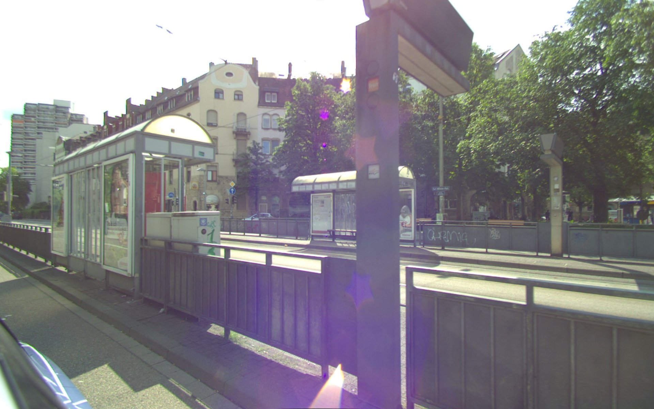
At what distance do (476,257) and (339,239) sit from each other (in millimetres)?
6353

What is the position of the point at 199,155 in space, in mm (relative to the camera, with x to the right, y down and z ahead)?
(-2182, -832, 6038)

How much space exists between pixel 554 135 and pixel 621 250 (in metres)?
9.99

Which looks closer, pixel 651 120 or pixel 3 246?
pixel 3 246

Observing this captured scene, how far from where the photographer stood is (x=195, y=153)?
19.6 feet

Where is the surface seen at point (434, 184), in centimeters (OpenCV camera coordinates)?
(684, -111, 2062)

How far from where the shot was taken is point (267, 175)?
135 ft

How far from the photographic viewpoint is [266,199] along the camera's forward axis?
44723 millimetres

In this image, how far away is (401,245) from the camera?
13.4 meters

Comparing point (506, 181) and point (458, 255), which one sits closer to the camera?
point (458, 255)

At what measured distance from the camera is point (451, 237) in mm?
11638

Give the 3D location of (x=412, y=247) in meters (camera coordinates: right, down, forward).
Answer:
(3.30, 1.56, 12.40)

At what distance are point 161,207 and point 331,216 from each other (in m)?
9.80

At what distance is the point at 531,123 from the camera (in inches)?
713

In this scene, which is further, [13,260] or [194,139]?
[13,260]

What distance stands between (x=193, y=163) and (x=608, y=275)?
909 centimetres

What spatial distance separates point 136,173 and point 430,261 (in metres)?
7.92

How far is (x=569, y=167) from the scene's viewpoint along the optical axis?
59.3 feet

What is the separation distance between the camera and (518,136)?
57.9ft

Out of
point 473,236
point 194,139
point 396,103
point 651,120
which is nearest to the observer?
point 396,103

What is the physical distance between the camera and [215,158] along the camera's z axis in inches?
246

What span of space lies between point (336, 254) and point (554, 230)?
488 inches

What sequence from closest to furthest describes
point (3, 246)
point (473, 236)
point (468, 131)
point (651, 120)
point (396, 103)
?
point (396, 103)
point (473, 236)
point (3, 246)
point (651, 120)
point (468, 131)
